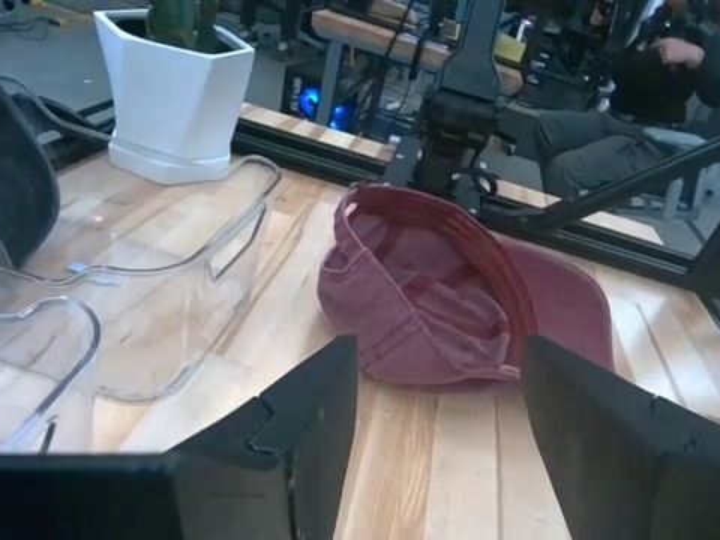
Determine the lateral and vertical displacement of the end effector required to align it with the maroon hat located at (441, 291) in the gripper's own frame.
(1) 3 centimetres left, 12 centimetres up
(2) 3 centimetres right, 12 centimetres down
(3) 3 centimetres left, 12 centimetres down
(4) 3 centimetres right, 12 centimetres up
(2)
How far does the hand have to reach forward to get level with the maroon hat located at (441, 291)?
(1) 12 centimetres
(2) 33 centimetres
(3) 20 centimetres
(2)
